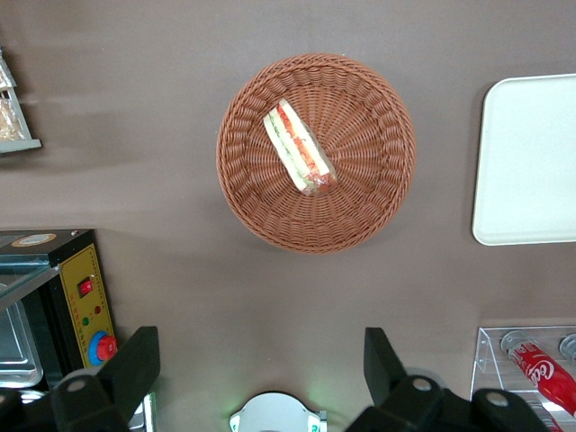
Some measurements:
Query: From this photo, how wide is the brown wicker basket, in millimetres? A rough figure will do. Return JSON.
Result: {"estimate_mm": 288}
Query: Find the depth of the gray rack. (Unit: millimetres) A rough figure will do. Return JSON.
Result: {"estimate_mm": 563}
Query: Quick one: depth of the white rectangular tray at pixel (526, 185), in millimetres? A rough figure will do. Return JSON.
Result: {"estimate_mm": 564}
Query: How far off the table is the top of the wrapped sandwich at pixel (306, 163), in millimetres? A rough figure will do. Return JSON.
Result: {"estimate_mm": 132}
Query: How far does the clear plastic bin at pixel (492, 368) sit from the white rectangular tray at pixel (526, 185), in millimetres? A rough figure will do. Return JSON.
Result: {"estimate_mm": 362}
